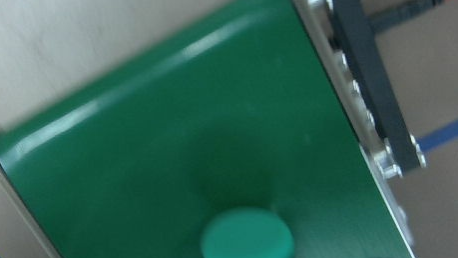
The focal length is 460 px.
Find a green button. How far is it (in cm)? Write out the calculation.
Pixel: (247, 241)
Edges: (202, 242), (293, 242)
Size in pixels = 293 − 202 = 91 px
Physical size ≈ 4.3 cm
Distance = focal length × physical size / size in pixels = 460 × 4.3 / 91 = 21.7 cm
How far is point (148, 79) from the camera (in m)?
0.203
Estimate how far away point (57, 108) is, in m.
0.215
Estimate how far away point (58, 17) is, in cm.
27.1
